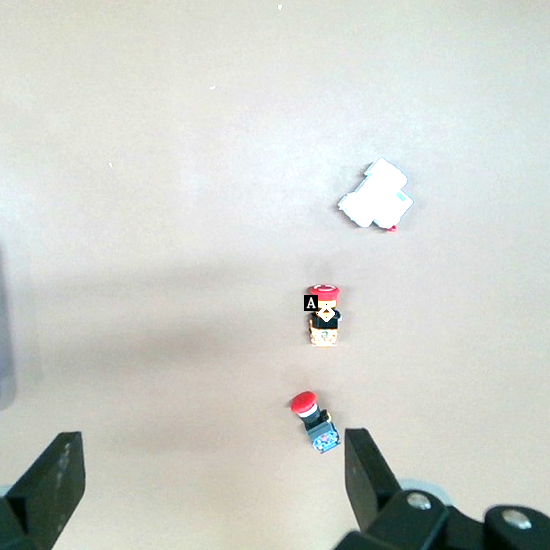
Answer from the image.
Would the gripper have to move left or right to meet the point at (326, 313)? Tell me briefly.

Should be right.

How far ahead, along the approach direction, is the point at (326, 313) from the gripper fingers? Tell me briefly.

Around 16.2 in forward.

